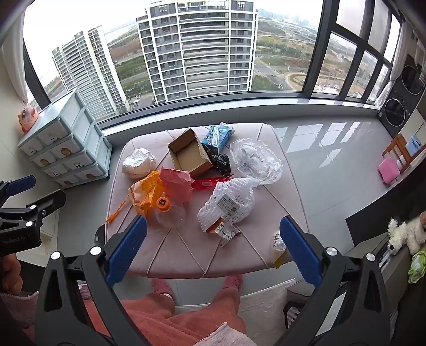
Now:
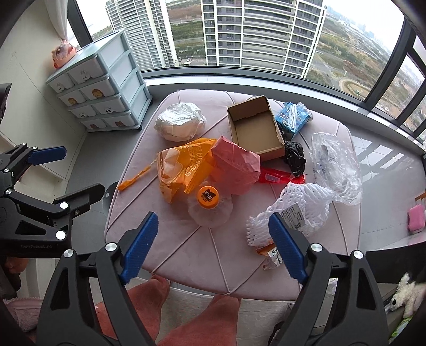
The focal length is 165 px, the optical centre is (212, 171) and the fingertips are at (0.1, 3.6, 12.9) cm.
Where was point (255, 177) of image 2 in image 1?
[189, 185]
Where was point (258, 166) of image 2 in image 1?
[188, 177]
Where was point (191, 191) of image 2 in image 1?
[154, 205]
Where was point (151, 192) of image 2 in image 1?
[131, 216]
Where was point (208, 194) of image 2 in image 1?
[162, 202]
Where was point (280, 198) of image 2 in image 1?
[213, 194]
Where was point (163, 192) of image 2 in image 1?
[139, 213]
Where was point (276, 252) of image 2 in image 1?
[220, 229]
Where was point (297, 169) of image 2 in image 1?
[225, 172]
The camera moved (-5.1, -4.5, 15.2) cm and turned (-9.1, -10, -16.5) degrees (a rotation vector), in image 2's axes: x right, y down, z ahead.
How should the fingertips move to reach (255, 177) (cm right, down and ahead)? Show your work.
In image 1: (189, 185)
Lens distortion: small
Corrected for the turn = (189, 185) rotated by (9.1, 10, 16.5) degrees = (218, 156)
Parallax in x = 218 − 255 = -37 px
Pixels from centre = 218 − 212 = 6 px
Depth = (focal length × move right − pixels from centre × move ahead) / parallax = (165 × (-5.1) − 6 × 15.2) / (-37) = (-841.5 − 91.2) / (-37) = -932.7 / (-37) = 25.2 cm
Right of the camera ≈ 6.9 cm
Down from the camera ≈ 0.9 cm
From the fingertips = (right, down, depth) − fingertips = (6.9, 0.9, 25.2) − (0.1, 3.6, 12.9) = (6.8, -2.7, 12.3) cm
Would closing now pinch that exact spot? no
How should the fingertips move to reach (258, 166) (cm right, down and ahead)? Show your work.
In image 1: (188, 177)
Lens distortion: small
Corrected for the turn = (188, 177) rotated by (9.1, 10, 16.5) degrees = (220, 148)
Parallax in x = 220 − 258 = -38 px
Pixels from centre = 220 − 212 = 8 px
Depth = (focal length × move right − pixels from centre × move ahead) / parallax = (165 × (-5.1) − 8 × 15.2) / (-38) = (-841.5 − 121.6) / (-38) = -963.1 / (-38) = 25.3 cm
Right of the camera ≈ 7.2 cm
Down from the camera ≈ -0.9 cm
From the fingertips = (right, down, depth) − fingertips = (7.2, -0.9, 25.3) − (0.1, 3.6, 12.9) = (7.1, -4.5, 12.4) cm
Would closing now pinch that exact spot? no
